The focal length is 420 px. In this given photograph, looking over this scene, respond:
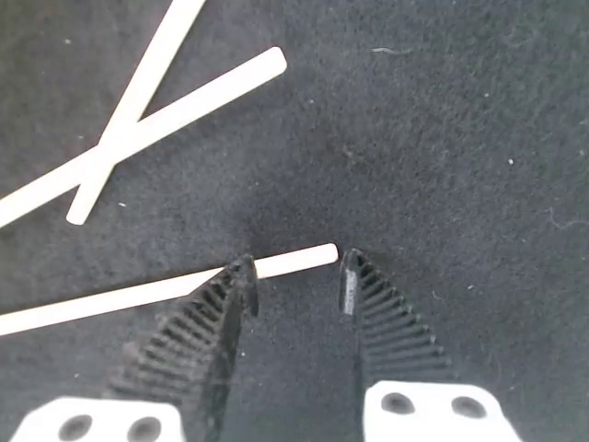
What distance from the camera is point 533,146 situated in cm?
13.8

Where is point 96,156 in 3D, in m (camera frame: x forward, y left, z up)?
(0.134, 0.062, 0.019)

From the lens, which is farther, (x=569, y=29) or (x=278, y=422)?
(x=278, y=422)

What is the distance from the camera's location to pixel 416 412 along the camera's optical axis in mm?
77

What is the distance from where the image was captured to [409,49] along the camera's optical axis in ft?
0.421

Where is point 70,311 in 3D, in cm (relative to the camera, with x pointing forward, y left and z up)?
(15.4, 8.0, -3.5)

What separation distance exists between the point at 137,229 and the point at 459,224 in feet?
0.369

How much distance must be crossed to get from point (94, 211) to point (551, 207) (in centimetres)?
15.7

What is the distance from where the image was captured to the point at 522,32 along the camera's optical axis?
12.7 cm

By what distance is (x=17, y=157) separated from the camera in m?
0.134

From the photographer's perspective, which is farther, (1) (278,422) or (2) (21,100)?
(1) (278,422)

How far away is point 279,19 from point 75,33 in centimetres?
6.0

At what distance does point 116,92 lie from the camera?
128 millimetres

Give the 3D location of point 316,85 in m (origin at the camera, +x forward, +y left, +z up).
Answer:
(0.131, -0.008, 0.041)

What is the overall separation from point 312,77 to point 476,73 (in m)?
0.051

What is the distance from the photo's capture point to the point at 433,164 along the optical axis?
0.140 metres

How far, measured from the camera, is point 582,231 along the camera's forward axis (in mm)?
148

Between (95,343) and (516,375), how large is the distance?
0.165 metres

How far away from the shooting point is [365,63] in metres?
0.129
